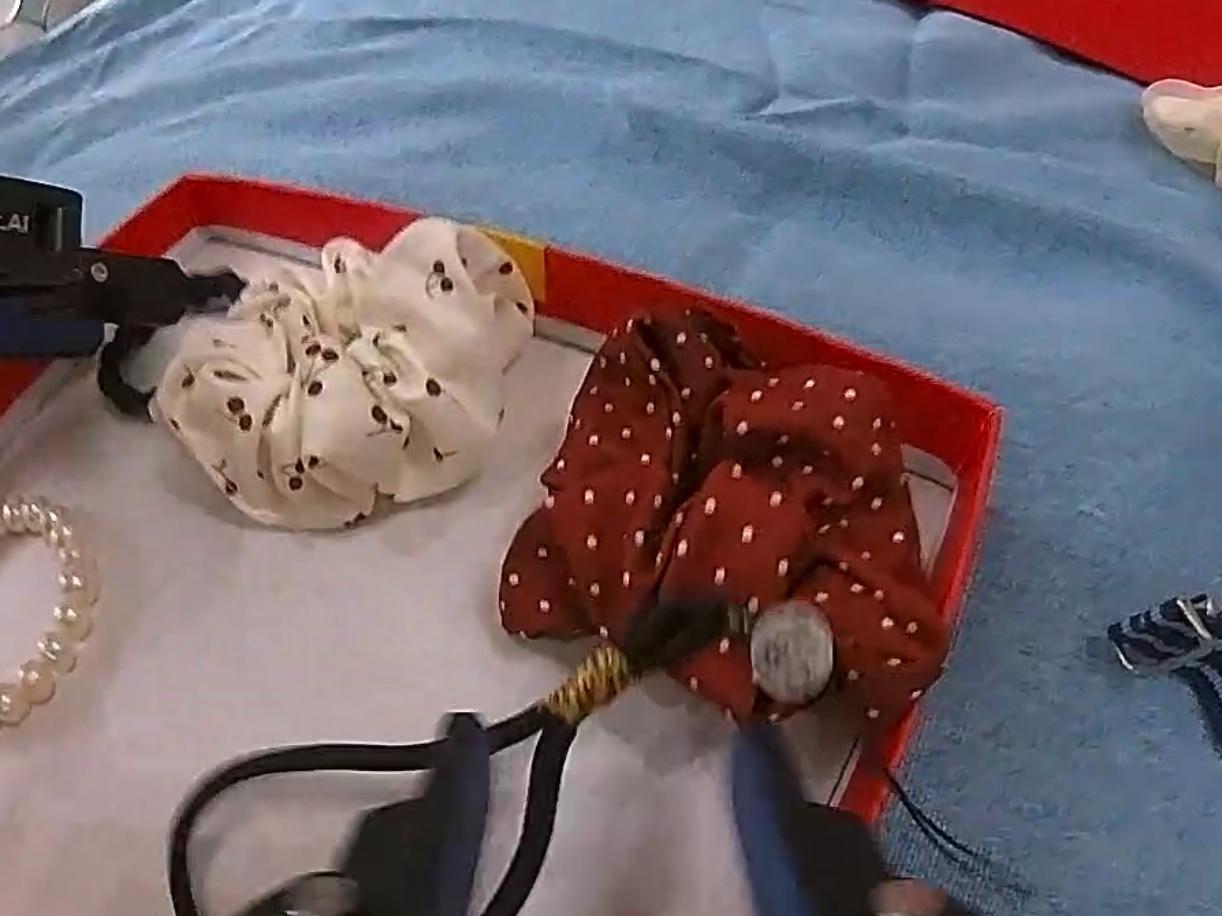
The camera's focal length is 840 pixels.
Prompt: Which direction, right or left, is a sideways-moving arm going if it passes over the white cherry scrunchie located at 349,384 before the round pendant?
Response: right

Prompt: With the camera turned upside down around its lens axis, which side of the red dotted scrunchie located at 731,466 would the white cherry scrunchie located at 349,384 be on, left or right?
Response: right

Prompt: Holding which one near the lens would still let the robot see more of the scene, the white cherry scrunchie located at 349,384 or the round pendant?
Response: the round pendant

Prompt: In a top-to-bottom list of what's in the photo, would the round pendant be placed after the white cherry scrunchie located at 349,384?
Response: yes

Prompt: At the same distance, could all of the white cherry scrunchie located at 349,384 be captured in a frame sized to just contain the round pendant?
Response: no

